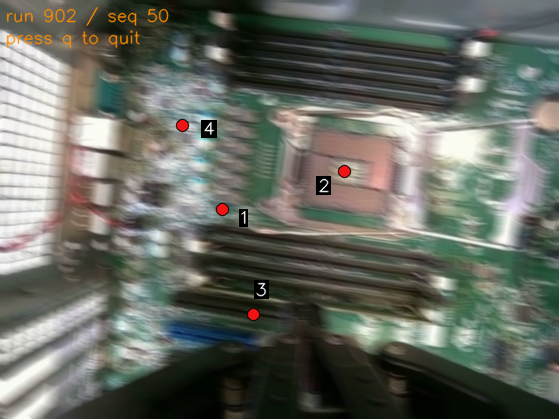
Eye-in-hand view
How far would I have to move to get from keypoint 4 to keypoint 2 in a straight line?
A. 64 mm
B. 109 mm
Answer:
B. 109 mm
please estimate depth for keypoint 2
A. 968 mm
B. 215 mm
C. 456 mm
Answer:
B. 215 mm
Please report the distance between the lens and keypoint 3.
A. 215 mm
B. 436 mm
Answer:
A. 215 mm
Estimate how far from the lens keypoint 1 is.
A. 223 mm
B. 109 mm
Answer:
A. 223 mm
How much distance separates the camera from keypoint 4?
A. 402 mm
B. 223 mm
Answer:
B. 223 mm
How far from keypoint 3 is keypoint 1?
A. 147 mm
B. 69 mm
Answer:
B. 69 mm
